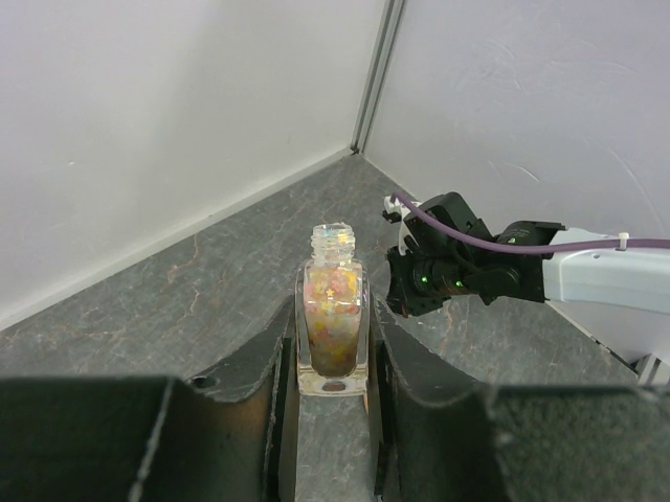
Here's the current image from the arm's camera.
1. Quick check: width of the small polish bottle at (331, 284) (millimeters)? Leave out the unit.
20
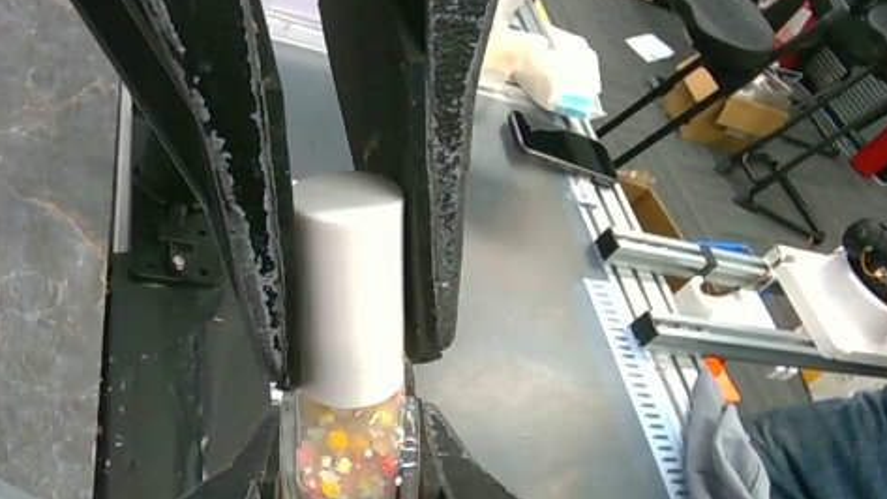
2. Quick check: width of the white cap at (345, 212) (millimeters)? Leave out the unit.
14
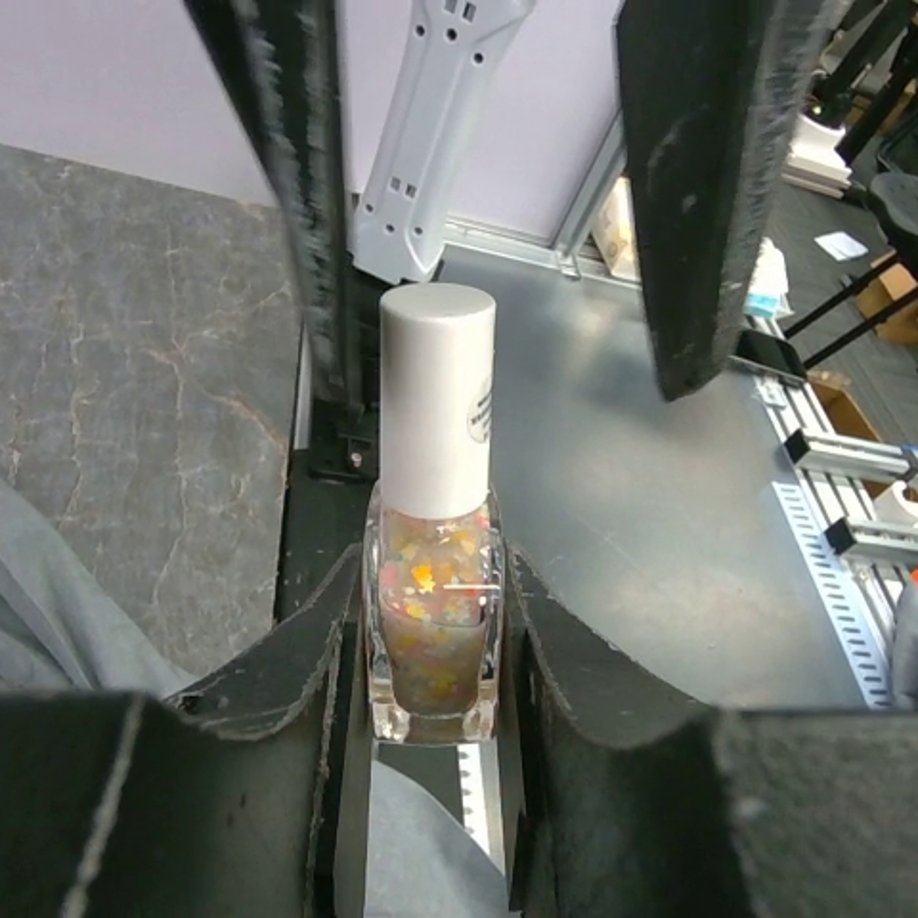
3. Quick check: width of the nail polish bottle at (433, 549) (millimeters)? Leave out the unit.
19
